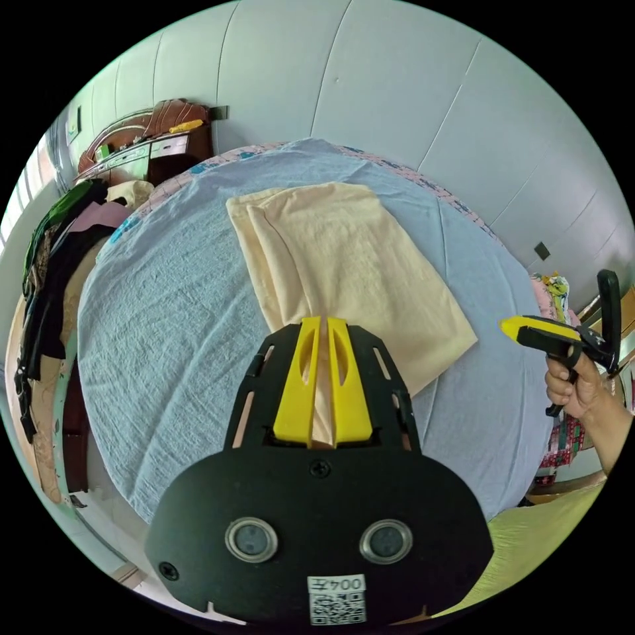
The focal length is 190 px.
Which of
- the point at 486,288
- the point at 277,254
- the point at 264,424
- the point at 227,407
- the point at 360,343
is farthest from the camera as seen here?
the point at 486,288

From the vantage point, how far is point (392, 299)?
242 mm

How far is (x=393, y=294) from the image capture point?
0.247m

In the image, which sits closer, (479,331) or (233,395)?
(233,395)

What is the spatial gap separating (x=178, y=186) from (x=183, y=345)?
0.425 m

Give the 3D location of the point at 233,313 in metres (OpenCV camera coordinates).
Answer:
(-0.100, -0.010, 0.204)

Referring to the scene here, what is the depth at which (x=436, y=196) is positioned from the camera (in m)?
0.552

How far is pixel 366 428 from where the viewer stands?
0.062 m

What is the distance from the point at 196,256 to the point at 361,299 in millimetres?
240

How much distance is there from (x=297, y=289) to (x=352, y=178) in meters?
0.425

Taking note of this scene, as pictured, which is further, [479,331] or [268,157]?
[268,157]

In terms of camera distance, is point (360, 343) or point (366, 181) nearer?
point (360, 343)

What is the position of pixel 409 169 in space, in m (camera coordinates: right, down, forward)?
(0.436, -0.743, 0.663)

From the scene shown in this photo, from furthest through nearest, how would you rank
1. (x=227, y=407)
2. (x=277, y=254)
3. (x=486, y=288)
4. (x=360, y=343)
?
(x=486, y=288), (x=277, y=254), (x=227, y=407), (x=360, y=343)

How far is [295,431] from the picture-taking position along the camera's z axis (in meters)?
0.060

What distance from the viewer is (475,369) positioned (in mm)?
235

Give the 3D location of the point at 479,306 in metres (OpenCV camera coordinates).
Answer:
(0.329, -0.033, 0.301)

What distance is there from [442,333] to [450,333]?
0.018 metres

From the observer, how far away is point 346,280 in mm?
239

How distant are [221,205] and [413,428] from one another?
0.410m

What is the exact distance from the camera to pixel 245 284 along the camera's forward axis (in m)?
0.222

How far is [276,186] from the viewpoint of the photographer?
1.116ft

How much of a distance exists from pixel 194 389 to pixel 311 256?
21.5cm
